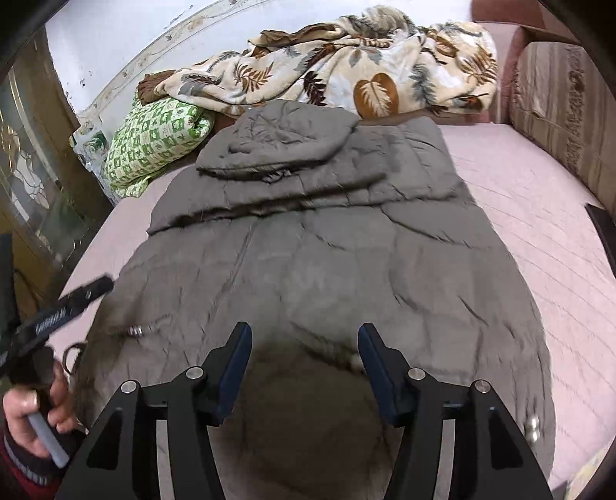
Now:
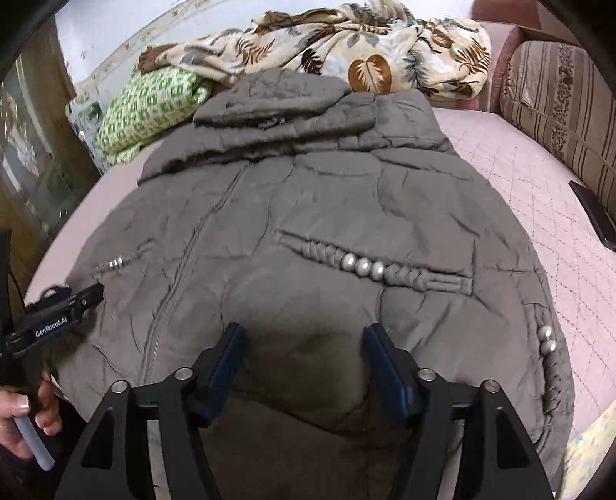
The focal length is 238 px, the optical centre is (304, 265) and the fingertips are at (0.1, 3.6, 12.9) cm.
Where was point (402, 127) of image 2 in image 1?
[416, 175]
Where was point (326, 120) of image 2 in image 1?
[334, 173]
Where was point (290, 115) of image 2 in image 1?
[296, 167]
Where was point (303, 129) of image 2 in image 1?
[310, 185]
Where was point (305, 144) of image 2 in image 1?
[313, 199]
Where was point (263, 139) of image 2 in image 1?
[269, 197]
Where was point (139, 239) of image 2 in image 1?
[156, 310]
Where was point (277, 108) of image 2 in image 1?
[281, 161]
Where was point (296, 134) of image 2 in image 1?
[303, 191]
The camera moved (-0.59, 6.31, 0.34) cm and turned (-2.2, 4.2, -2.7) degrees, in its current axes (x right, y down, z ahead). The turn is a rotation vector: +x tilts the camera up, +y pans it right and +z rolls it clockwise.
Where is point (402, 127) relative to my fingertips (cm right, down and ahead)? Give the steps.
Match in image 1: (416, 175)
Lens distortion: too large to triangulate
Estimated depth ≈ 23.6 cm
Right of the camera ≈ 12.1 cm
Down from the camera ≈ -16.9 cm
Offset = (right, down, depth) - fingertips = (12.1, -16.9, 23.6) - (0.1, 3.6, 12.9) = (12.0, -20.5, 10.7) cm
Between the fingers? no
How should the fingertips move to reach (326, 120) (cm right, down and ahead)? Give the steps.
Match in image 1: (334, 173)
Lens distortion: too large to triangulate
Estimated depth ≈ 24.7 cm
Right of the camera ≈ 2.7 cm
Down from the camera ≈ -17.5 cm
Offset = (right, down, depth) - fingertips = (2.7, -17.5, 24.7) - (0.1, 3.6, 12.9) = (2.6, -21.1, 11.8) cm
Between the fingers? no
